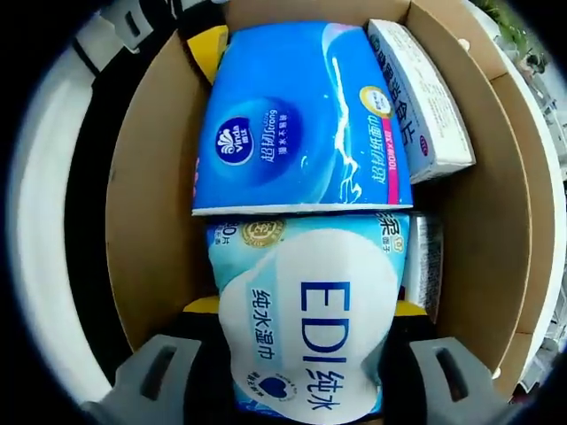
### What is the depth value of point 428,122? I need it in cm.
5.8

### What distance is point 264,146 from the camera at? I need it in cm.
6.6

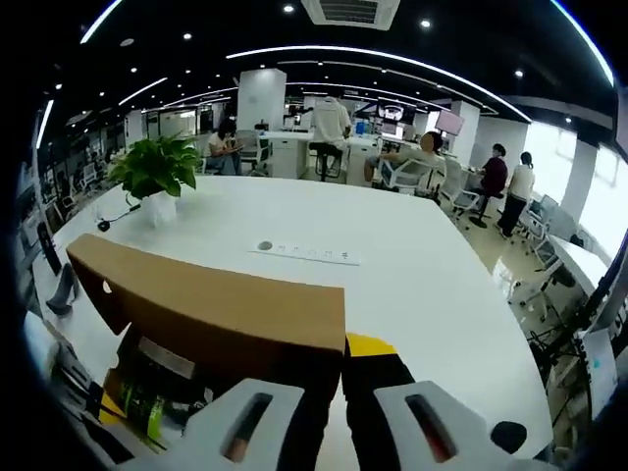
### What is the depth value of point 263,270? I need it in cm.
46.4

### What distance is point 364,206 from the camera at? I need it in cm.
82.3

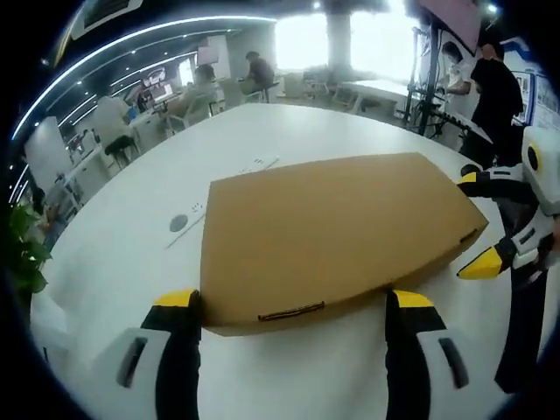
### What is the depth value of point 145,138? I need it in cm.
186.7

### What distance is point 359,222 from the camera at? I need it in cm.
14.2

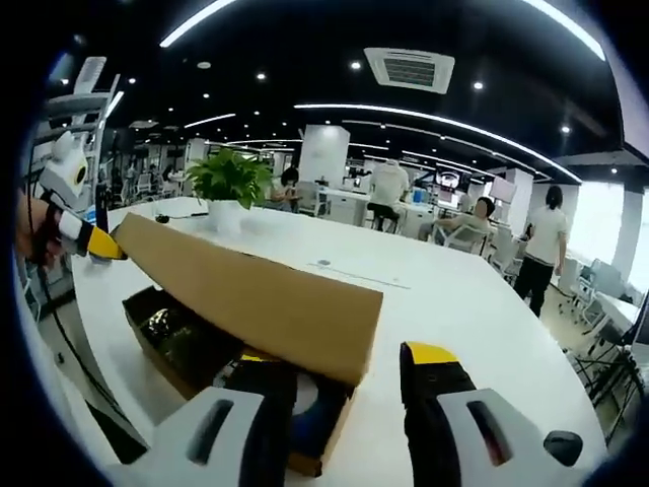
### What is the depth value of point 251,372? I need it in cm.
7.0

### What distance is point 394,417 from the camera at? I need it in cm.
16.1

